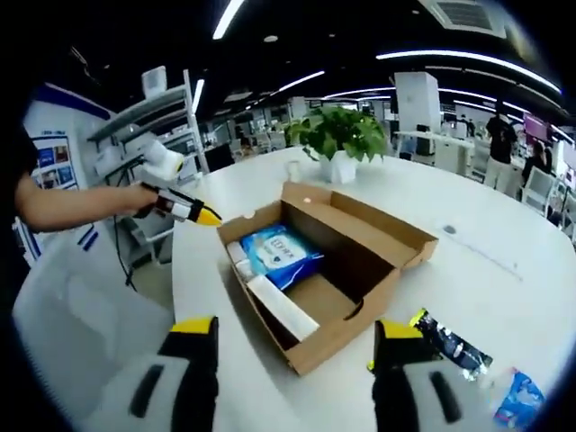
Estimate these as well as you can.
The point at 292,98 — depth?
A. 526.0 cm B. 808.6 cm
A.

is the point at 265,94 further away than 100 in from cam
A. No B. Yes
B.

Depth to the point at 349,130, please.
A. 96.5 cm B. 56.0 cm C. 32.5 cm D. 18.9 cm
B.

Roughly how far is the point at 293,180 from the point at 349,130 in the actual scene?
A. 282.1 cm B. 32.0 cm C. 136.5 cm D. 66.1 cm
B.

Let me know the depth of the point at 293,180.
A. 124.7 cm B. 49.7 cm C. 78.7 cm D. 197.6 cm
C.

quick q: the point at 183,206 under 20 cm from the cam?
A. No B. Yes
A.

